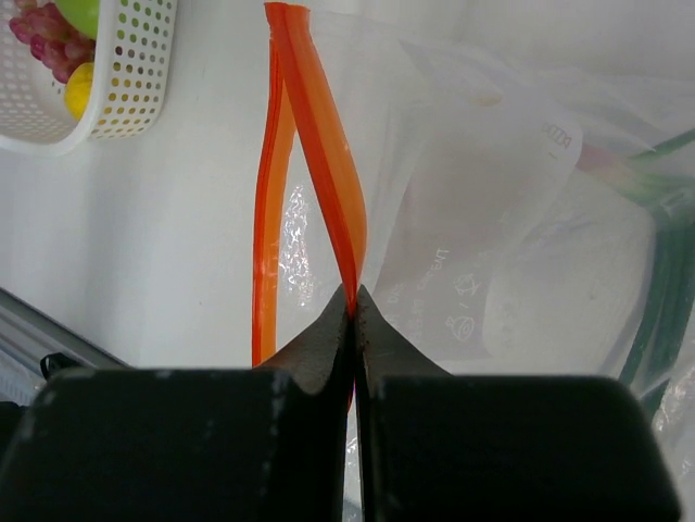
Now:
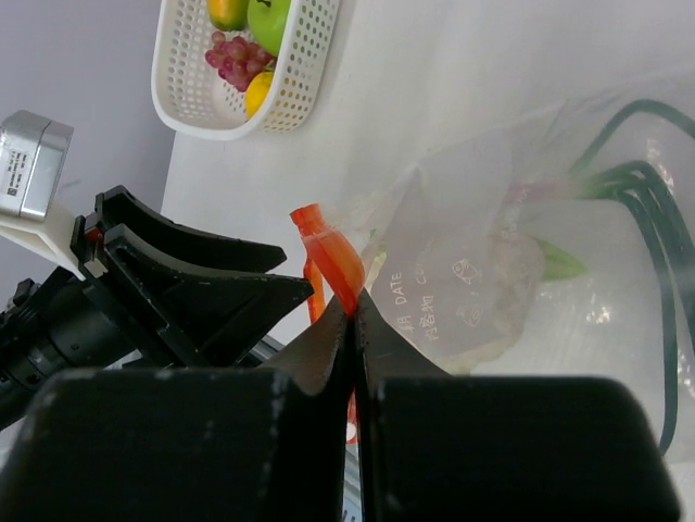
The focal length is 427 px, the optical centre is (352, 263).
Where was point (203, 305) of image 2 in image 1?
moved
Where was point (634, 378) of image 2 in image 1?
hidden
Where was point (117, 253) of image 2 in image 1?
moved
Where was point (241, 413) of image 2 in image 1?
on the gripper
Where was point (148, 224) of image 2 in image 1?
out of view
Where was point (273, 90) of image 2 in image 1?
[96, 95]
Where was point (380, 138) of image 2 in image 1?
[244, 152]
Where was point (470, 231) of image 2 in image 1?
hidden
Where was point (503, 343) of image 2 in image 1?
hidden
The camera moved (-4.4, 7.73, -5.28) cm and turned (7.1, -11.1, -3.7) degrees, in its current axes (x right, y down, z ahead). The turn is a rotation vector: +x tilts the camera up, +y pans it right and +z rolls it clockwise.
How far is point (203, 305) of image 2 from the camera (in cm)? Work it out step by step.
Match in image 1: it moved, so can't triangulate
Depth ~ 23.9 cm
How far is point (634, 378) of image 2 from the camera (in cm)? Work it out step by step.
Match in image 1: hidden, so can't triangulate
Depth ~ 30.7 cm
